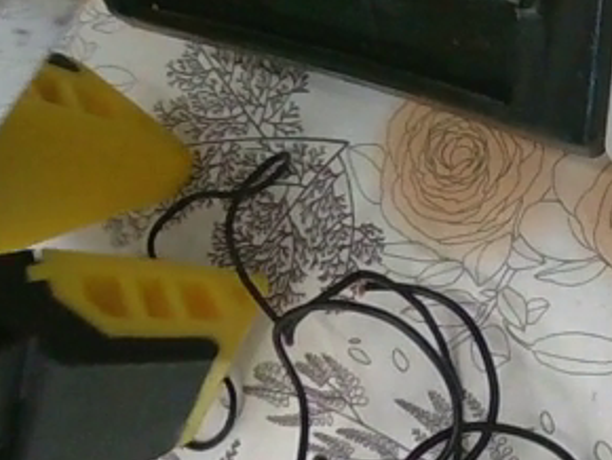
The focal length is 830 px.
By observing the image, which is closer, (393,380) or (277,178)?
(393,380)

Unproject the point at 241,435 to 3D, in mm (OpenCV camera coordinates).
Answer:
(-16, 51, 199)

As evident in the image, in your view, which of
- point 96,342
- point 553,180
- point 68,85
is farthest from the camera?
point 68,85

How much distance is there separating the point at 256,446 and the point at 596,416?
0.264 feet

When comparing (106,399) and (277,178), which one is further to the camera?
(277,178)

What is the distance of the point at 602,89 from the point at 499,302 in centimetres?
5.7

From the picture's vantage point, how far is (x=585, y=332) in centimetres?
16.1

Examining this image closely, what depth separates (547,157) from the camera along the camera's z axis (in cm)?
17.1

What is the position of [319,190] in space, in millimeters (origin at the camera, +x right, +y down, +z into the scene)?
(3, -9, 198)

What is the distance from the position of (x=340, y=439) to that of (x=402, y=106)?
77 mm

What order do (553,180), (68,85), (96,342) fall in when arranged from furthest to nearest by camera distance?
1. (68,85)
2. (553,180)
3. (96,342)

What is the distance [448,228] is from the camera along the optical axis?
0.589ft

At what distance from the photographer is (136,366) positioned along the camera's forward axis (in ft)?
0.48

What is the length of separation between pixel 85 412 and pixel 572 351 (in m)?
0.10

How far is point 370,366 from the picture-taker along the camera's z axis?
7.25 inches

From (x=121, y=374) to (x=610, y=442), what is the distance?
9.4 cm

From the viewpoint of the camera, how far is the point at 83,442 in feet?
0.51

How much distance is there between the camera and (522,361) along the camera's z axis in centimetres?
16.7

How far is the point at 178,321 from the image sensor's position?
162 millimetres

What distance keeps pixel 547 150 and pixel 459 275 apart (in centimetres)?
3.1

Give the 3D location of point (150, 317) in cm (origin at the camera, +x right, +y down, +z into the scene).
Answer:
(-3.0, 1.7, 15.9)

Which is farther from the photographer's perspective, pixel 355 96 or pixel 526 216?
pixel 355 96

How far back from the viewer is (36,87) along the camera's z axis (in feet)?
0.62
